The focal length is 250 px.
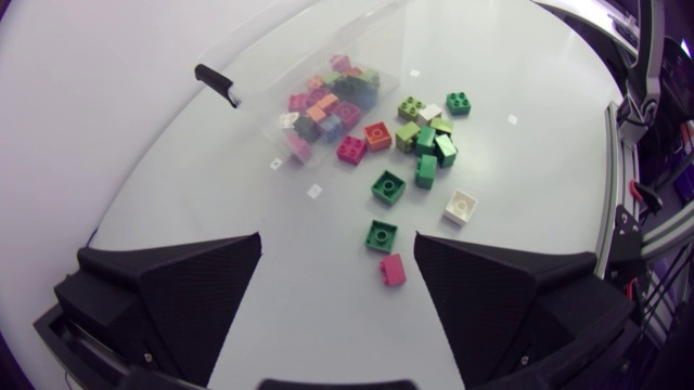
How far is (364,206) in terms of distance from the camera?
0.315 meters

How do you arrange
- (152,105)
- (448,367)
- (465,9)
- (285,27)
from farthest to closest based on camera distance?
(465,9)
(152,105)
(285,27)
(448,367)

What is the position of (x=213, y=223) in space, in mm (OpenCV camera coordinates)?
(-198, 75, 353)

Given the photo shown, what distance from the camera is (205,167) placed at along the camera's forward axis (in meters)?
0.414

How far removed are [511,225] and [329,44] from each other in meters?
0.303

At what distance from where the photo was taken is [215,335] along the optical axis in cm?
6.0

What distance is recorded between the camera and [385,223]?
276 mm

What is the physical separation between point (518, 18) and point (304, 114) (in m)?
0.720

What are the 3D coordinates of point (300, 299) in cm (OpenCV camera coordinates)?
(-4.4, 15.2, 27.5)

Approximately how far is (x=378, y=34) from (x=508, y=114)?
0.251 meters

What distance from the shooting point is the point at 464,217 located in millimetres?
263

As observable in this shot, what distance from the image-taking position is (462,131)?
13.14 inches

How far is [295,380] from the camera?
8.81 inches

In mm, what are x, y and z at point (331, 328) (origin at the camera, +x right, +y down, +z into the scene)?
(-7, 180, 251)

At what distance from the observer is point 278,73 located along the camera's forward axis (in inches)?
14.76

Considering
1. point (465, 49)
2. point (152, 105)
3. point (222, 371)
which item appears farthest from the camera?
point (152, 105)

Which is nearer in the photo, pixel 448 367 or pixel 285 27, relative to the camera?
pixel 448 367

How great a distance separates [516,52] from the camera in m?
0.393

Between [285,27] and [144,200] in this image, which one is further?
[144,200]

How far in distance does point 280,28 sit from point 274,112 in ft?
0.658

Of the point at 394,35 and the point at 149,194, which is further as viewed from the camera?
the point at 149,194

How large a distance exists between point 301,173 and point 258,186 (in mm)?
72

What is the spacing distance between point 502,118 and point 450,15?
368mm
